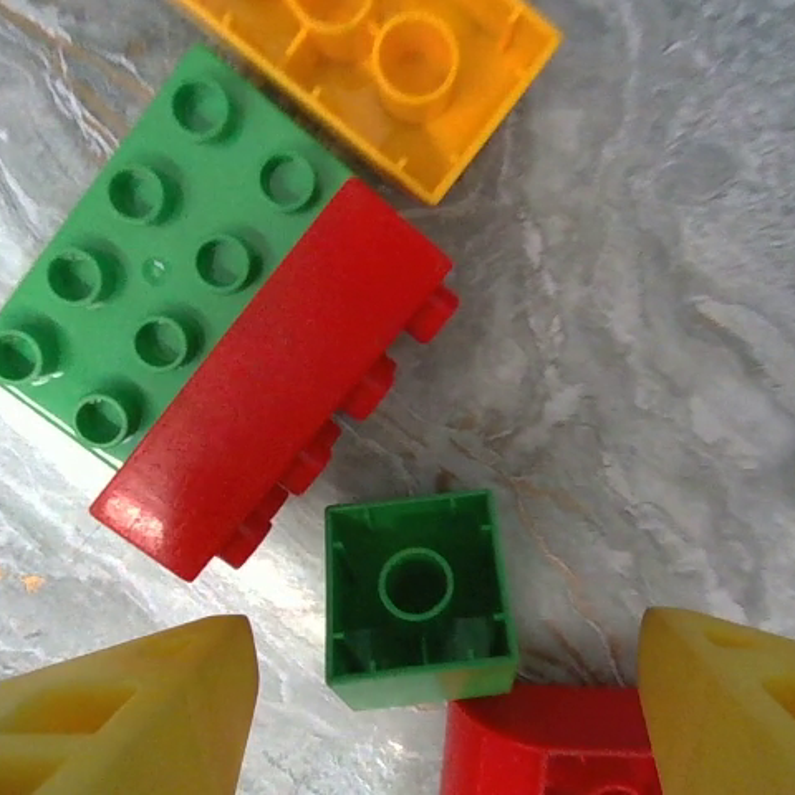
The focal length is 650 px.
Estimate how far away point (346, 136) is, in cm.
9.8
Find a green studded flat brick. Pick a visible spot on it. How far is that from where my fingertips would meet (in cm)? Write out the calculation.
Where the fingertips would meet: at (448, 643), depth ≈ 9.3 cm
Green studded flat brick: at (108, 315), depth ≈ 10.2 cm
Ahead = object depth − fingertip depth = 10.2 − 9.3 = 0.9 cm
Right of the fingertips ≈ -5.4 cm
Down from the fingertips ≈ -4.9 cm
Straight-line distance = √(ahead² + right² + down²) = √(0.9² + (-5.4)² + (-4.9)²) = 7.3 cm
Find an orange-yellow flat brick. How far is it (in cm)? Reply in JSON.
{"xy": [390, 67], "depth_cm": 9.8}
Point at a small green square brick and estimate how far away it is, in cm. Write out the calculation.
Pixel: (418, 600)
Edges: (404, 501), (426, 702)
Apparent size = √((426 − 404)² + (702 − 501)²) = 202 px
True size ≈ 3.8 cm
Depth = focal length × true size / apparent size = 650 × 3.8 / 202 = 12.2 cm
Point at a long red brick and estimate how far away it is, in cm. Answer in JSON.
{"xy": [265, 398], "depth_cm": 9.5}
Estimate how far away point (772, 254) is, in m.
0.126
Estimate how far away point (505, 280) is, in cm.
12.4
